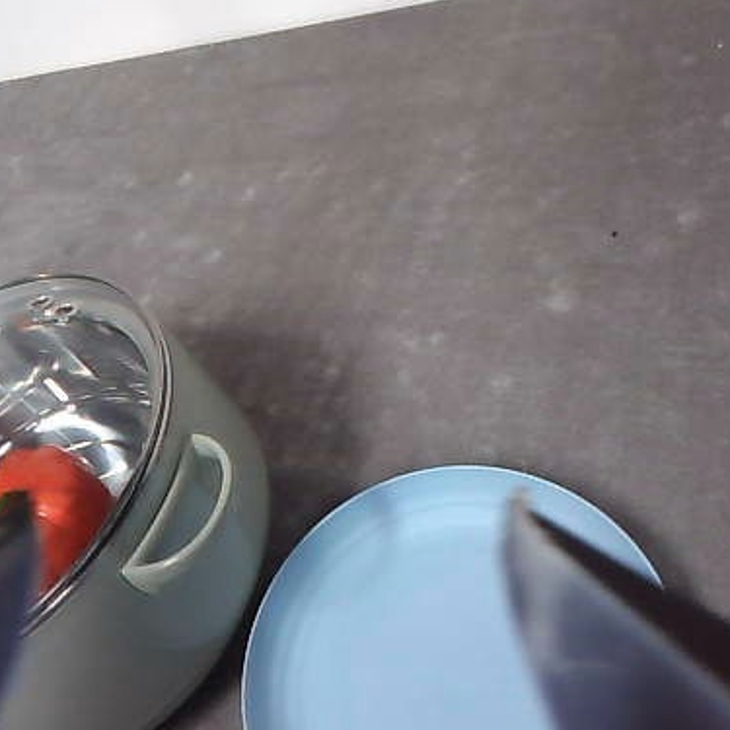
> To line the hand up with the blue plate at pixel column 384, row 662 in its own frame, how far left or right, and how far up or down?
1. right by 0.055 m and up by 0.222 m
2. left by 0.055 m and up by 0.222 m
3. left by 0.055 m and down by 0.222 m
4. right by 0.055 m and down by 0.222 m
4
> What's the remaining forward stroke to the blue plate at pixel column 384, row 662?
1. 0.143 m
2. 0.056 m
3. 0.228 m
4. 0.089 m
3
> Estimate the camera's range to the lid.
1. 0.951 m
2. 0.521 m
2
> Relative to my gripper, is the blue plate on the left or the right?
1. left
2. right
2
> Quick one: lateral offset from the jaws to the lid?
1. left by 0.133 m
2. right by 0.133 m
1
